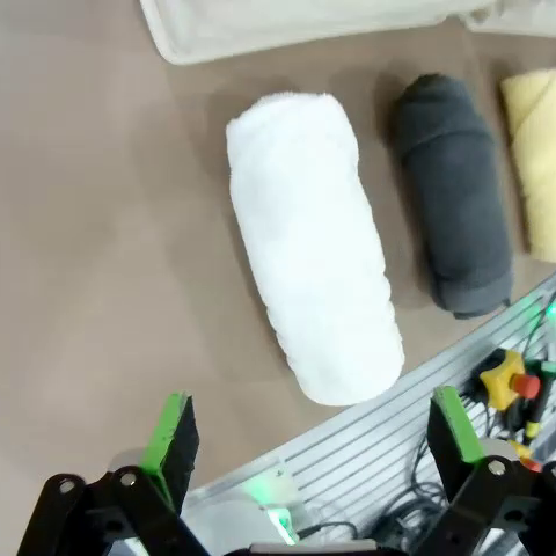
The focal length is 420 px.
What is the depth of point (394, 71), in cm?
33.3
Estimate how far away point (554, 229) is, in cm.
40.1
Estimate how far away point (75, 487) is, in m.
0.087
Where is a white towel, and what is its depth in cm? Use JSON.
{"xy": [312, 297], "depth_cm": 26.0}
